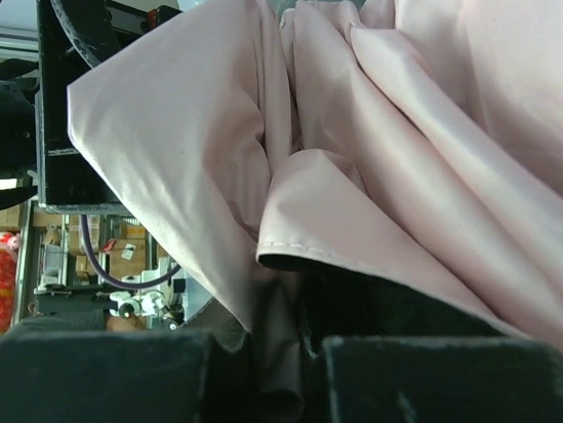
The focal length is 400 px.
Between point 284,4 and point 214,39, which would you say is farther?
point 284,4

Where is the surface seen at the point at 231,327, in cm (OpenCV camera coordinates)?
(-1.0, 2.3, 7.9)

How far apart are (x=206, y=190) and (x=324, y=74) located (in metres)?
0.060

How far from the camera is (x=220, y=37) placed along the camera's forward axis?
0.337ft

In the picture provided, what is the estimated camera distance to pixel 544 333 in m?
0.076

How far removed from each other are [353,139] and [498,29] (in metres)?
0.044

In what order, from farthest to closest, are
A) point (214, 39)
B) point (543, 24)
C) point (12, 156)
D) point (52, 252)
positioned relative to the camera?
point (52, 252)
point (12, 156)
point (214, 39)
point (543, 24)

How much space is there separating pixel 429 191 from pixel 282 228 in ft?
0.127

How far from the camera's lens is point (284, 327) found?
80 mm

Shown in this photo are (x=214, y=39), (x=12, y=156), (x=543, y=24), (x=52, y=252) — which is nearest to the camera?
(x=543, y=24)

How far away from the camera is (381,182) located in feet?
0.347

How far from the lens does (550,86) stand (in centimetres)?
7.7

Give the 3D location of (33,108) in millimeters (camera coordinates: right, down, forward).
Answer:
(-141, -59, 227)

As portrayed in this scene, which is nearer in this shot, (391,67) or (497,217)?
(497,217)

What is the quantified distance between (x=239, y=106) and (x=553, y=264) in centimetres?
7.7

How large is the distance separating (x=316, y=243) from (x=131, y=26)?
173mm

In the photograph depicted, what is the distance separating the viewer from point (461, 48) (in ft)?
0.331

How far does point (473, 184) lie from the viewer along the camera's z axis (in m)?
0.089

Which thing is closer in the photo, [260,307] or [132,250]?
[260,307]

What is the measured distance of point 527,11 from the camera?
8.1cm

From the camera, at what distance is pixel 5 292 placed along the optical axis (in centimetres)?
310.8

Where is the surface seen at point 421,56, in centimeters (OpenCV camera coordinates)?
(3.9, -4.3, 11.0)

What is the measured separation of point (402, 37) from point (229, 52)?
0.164 ft
